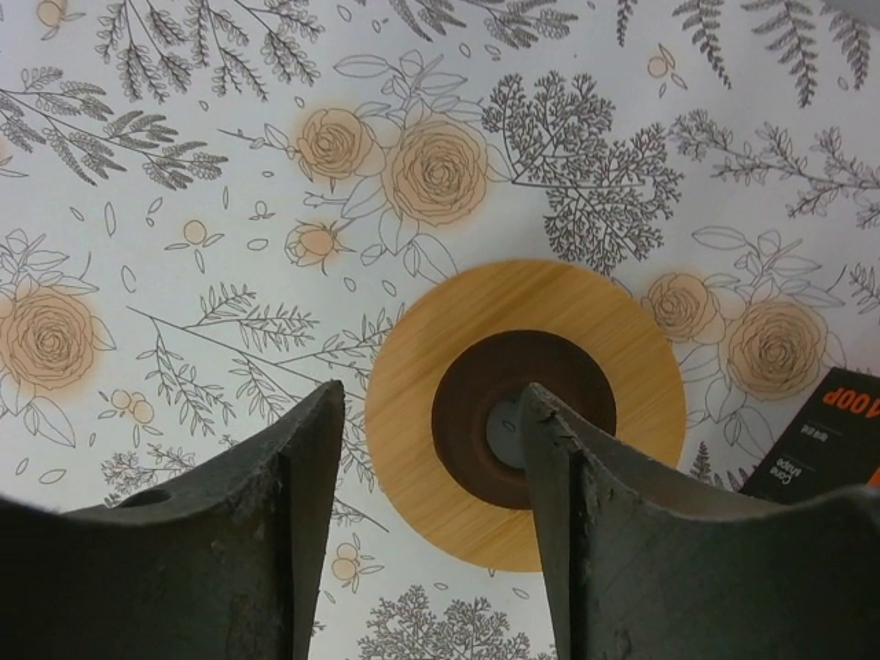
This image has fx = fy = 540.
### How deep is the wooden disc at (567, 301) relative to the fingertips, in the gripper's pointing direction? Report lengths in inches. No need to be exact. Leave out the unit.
2

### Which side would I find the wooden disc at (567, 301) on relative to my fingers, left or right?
right

